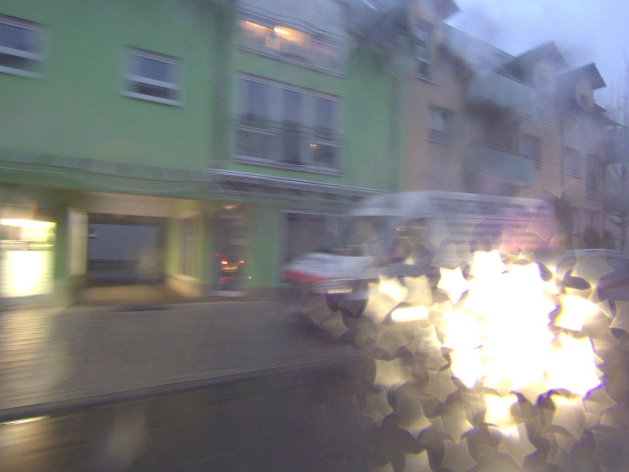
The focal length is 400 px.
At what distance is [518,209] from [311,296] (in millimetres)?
5015

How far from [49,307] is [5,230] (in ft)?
5.53

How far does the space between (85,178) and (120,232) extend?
20280mm

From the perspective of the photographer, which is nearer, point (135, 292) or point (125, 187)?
point (125, 187)

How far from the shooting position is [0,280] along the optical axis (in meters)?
7.95

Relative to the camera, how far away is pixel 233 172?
973cm

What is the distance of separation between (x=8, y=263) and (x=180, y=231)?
17.1ft

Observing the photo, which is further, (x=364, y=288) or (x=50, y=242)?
(x=50, y=242)

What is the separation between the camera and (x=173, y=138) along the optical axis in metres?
9.31

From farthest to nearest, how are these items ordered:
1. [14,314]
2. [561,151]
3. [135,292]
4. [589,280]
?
[561,151] > [135,292] > [14,314] > [589,280]

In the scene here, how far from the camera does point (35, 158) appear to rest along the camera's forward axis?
812cm

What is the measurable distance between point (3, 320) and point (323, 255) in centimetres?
642

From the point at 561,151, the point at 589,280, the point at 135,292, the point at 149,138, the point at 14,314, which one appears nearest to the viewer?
the point at 589,280

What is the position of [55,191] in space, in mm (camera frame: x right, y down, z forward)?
(-5720, -945, 8998)

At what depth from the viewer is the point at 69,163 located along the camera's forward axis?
8370 millimetres

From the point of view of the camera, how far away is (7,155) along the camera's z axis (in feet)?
26.1

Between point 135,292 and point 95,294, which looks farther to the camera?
point 135,292

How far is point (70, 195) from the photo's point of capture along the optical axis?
934cm

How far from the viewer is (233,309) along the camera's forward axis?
337 inches

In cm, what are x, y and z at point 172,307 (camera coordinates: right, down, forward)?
(-305, 148, 865)

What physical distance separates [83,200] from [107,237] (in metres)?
14.5

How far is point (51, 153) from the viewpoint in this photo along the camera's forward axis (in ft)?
26.9

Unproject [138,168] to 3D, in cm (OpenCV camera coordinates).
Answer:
(-389, -144, 897)
